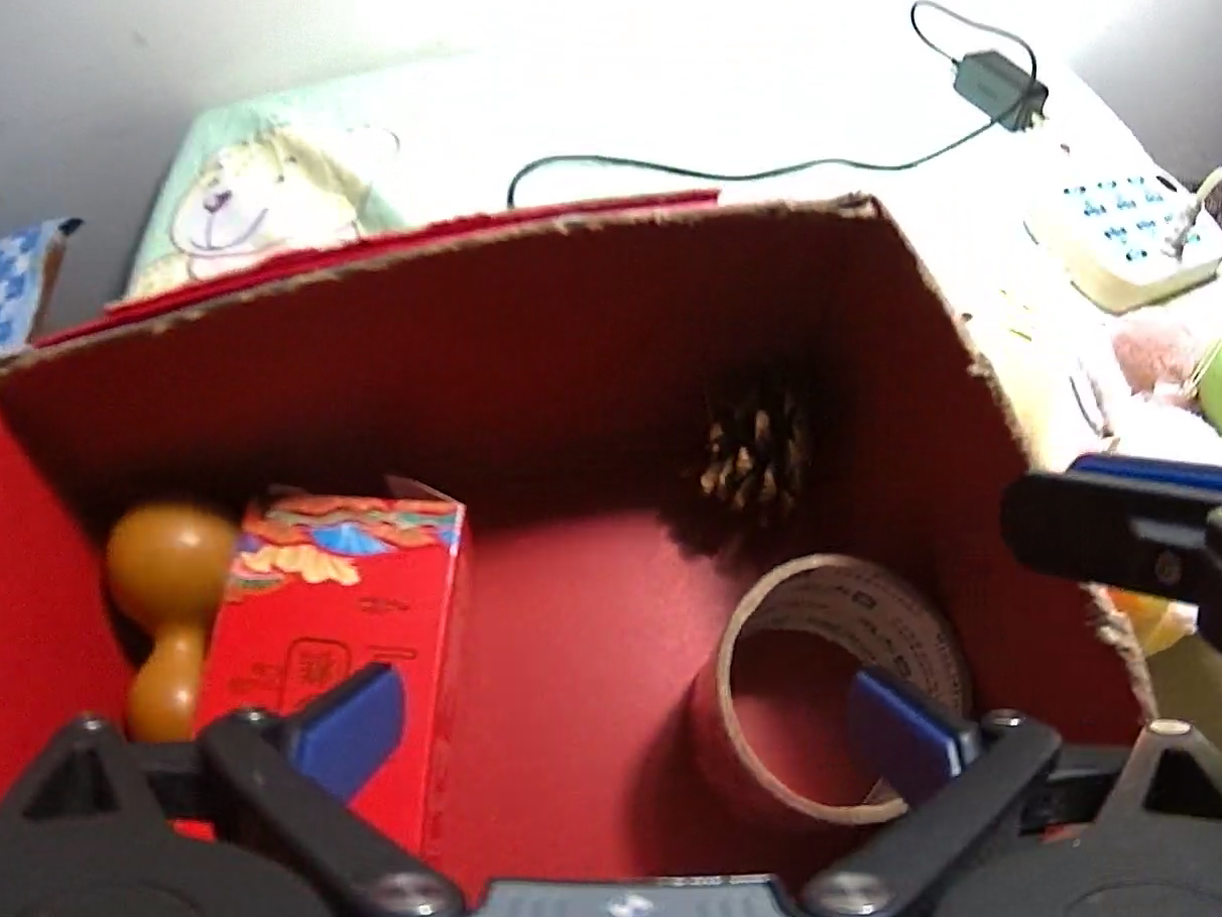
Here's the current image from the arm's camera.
Input: Tap the pine cone on its right side, camera view. Does the pine cone end up closer or farther, relative to the orange gourd-shaped toy?
[1] closer
[2] farther
Output: 1
Input: Would 'it's to the right of the orange gourd-shaped toy' be a correct hint for locating the tape roll in this photo?
[1] no
[2] yes
Output: 2
Input: Moving the tape roll away from the photo's centre by pulling: which side is the puller on, right or left?
[1] right
[2] left
Output: 1
Input: Which side of centre would the red box at (340, 584) appear on in a copy of this photo wrongly mirrored left-to-right once, left or right?
[1] right
[2] left
Output: 1
